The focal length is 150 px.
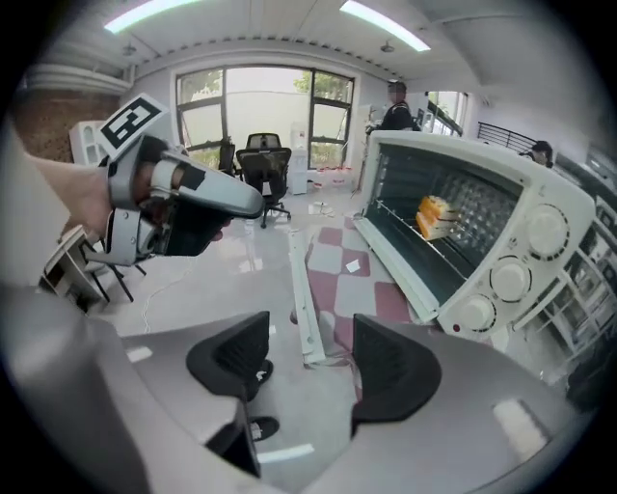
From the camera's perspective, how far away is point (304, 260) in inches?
12.48

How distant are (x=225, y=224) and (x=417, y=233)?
338 millimetres

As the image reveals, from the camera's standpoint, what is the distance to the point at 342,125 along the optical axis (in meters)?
2.676

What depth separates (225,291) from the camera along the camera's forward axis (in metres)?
1.043

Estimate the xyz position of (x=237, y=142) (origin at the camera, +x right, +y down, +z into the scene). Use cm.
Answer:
(-139.9, -188.5, 227.3)

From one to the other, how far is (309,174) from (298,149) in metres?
0.541

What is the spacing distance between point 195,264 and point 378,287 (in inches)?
64.90

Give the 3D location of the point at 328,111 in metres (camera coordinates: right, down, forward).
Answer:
(0.348, -2.705, 2.417)

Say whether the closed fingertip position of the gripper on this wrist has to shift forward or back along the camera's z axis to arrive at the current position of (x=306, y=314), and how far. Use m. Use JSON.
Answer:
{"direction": "forward", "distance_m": 0.113}

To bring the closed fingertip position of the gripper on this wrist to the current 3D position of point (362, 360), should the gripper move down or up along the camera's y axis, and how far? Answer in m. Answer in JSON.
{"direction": "down", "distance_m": 0.021}

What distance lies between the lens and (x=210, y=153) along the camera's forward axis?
222.2 cm

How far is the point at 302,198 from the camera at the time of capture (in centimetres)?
264.1

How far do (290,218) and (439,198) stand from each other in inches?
73.87

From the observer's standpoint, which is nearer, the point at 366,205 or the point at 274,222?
the point at 366,205

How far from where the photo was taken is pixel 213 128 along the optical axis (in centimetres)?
198.3

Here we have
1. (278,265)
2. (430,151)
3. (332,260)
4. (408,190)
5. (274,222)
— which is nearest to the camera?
(430,151)

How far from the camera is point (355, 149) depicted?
276.7cm

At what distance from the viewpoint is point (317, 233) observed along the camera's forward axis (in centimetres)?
39.8

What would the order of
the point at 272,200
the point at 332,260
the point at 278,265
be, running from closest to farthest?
the point at 332,260
the point at 278,265
the point at 272,200

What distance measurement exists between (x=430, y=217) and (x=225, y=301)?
1.262m

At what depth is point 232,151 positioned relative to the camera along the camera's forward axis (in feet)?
6.551

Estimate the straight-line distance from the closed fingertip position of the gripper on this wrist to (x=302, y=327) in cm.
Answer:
12.4

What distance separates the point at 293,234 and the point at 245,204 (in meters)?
0.268

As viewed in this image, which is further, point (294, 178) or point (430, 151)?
point (294, 178)

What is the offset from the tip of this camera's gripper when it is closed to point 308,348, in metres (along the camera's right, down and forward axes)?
(0.004, 0.096, 0.070)

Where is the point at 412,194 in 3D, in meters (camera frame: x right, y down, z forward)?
(0.320, -0.150, 0.397)

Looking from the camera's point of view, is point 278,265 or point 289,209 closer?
point 278,265
